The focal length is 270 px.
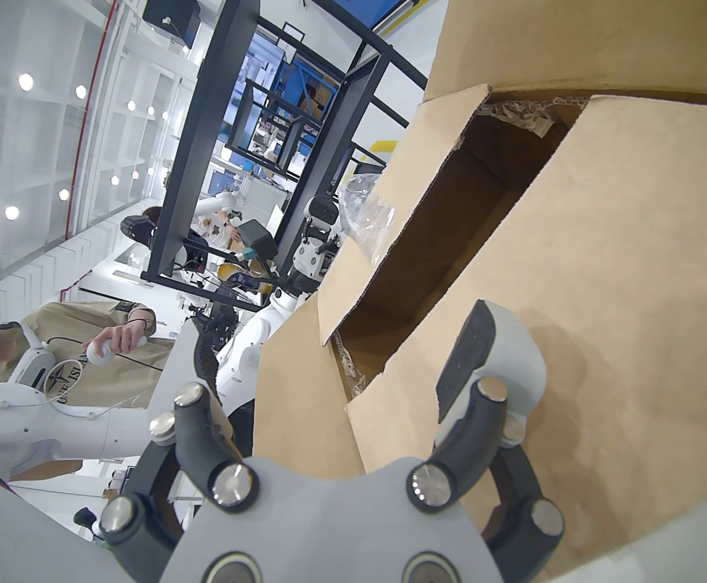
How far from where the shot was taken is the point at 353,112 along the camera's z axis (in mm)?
662

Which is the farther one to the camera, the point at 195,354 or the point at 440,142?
the point at 440,142

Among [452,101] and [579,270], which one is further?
[452,101]

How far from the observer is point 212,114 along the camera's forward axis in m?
0.680

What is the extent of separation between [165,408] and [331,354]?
174 millimetres

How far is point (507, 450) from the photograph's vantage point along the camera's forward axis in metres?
0.079

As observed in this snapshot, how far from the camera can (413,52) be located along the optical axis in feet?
7.058

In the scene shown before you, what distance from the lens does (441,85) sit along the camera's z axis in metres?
0.224

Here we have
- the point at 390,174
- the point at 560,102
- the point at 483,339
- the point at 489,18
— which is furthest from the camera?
the point at 390,174

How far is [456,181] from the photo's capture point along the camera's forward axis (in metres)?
0.279

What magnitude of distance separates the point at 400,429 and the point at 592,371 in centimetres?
10.0

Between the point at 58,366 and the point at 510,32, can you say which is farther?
the point at 58,366

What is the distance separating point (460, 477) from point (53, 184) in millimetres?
5301

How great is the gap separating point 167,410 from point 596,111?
0.210 meters

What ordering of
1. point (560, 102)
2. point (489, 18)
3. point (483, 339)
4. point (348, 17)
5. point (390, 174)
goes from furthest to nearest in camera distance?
point (348, 17)
point (390, 174)
point (489, 18)
point (560, 102)
point (483, 339)

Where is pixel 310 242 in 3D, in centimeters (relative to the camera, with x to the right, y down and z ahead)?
(-5.6, -7.8, 42.2)

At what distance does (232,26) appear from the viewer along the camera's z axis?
54.7 cm

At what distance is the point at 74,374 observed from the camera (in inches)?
26.28

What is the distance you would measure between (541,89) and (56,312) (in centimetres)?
118.7

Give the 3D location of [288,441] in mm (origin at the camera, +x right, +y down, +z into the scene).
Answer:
(-48, 128, 230)

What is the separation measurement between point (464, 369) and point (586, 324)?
5.2 centimetres

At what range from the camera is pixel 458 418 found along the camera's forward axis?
0.074m

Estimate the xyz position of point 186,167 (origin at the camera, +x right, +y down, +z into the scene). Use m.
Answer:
(-0.387, -0.308, 0.633)
